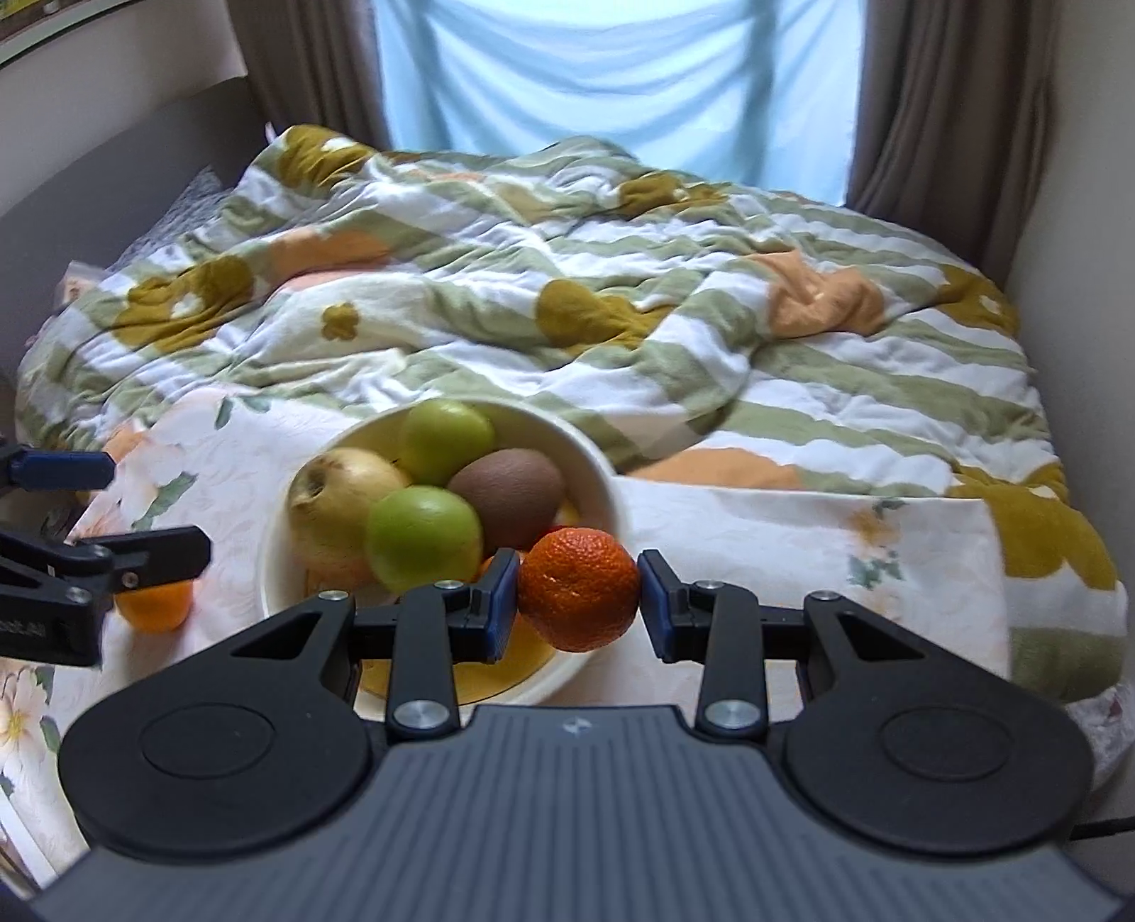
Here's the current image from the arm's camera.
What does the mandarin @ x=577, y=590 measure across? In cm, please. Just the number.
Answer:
2.9
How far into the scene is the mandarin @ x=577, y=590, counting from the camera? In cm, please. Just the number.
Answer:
11.8
